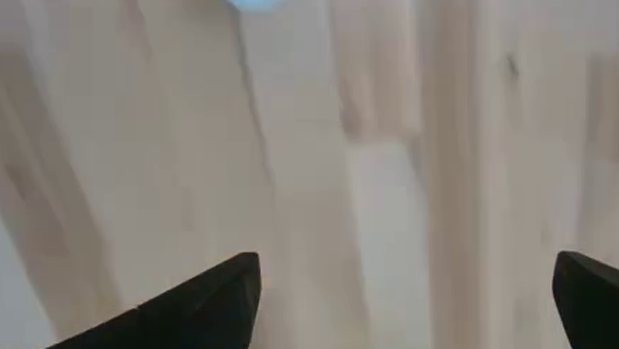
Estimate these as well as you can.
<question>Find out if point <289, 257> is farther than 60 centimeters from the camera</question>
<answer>nope</answer>
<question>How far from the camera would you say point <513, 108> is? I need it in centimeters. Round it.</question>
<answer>about 25 centimeters</answer>
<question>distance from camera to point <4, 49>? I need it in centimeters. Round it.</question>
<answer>about 22 centimeters</answer>
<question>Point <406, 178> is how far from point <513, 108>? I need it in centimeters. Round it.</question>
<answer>about 7 centimeters</answer>
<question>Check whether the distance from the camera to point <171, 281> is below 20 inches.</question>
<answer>yep</answer>
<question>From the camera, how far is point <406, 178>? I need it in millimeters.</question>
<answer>about 261 millimeters</answer>
